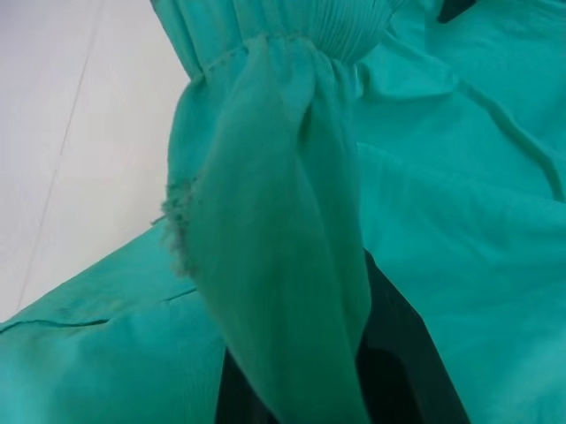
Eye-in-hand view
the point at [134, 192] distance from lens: 23.7cm.
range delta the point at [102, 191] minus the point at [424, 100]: 5.8cm.
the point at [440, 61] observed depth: 19.6cm.
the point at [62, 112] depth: 29.4cm.
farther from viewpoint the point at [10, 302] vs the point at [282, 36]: The point at [10, 302].
